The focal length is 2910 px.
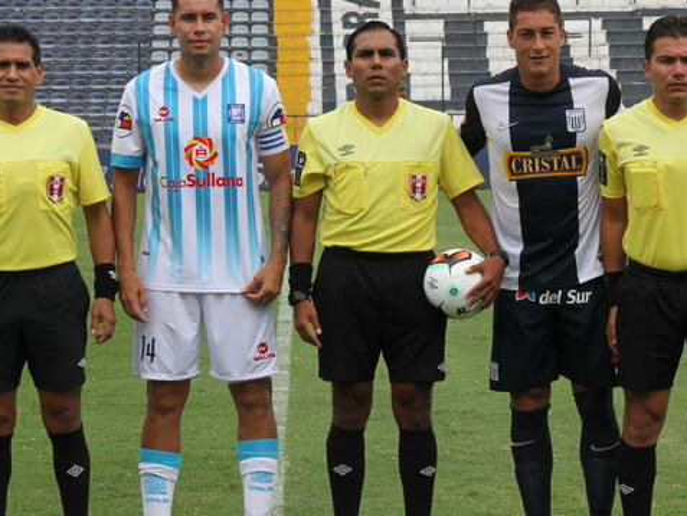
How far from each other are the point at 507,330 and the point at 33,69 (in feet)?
6.56

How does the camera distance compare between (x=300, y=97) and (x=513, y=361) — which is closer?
(x=513, y=361)

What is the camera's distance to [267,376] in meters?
10.3

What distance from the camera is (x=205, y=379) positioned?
17133 millimetres

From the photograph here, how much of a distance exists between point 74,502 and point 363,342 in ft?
3.88

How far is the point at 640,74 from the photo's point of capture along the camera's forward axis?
57920 millimetres

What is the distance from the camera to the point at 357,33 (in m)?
10.4

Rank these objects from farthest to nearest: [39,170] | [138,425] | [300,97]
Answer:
[300,97], [138,425], [39,170]

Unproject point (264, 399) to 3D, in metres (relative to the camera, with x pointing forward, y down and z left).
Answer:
(10.29, 0.50, 0.28)

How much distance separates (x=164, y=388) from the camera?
1015cm

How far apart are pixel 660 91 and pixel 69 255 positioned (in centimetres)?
215

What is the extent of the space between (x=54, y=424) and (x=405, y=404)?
1.27 meters

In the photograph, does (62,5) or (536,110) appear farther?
(62,5)

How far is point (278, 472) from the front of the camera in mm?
12878

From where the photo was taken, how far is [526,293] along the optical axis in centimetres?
1060

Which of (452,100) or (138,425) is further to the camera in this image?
(452,100)

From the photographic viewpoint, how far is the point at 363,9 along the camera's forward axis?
58.8 metres

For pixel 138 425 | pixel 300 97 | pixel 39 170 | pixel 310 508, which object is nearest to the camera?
pixel 39 170

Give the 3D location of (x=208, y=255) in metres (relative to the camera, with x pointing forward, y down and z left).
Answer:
(10.11, -0.01, 0.47)

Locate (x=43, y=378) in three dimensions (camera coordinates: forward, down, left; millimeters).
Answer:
(10158, 420, 1045)

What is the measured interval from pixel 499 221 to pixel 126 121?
150 cm

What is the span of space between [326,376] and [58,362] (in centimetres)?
102

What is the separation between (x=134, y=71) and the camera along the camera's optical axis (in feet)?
188
